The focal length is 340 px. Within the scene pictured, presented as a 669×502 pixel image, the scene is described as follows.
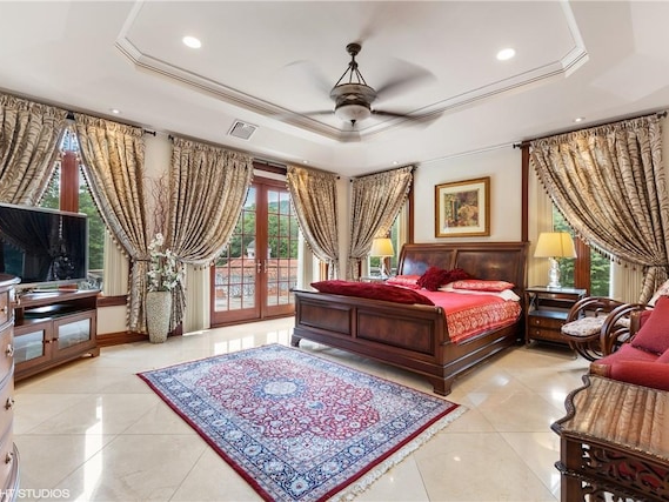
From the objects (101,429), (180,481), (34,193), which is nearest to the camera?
(180,481)

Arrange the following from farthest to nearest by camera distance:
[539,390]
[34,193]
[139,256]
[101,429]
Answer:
[139,256] → [34,193] → [539,390] → [101,429]

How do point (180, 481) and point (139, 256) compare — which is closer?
point (180, 481)

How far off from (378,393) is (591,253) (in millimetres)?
3398

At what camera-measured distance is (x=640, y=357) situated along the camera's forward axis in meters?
2.03

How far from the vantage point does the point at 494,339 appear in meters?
3.64

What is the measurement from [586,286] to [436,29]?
3.62 meters

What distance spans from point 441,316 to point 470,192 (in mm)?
2928

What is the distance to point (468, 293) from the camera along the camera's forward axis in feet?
13.9

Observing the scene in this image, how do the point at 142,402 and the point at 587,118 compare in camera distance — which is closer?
the point at 142,402

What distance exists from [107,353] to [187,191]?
2.19 metres

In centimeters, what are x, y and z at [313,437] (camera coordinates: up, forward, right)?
(-120, 217, -13)

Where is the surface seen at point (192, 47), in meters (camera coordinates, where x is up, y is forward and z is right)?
(1.78, 3.00, -1.24)

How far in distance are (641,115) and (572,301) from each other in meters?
2.22

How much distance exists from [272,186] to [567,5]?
4.50 m

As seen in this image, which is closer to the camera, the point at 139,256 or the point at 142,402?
the point at 142,402

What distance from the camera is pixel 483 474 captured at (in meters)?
1.78

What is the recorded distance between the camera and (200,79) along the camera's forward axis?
3561mm

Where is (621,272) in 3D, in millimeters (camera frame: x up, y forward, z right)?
(-250, 3805, 3397)

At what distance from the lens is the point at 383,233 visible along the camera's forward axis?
611 centimetres

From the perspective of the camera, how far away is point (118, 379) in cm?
319

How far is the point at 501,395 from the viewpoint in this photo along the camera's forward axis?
2765 millimetres

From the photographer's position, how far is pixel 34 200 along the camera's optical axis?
3.62 meters
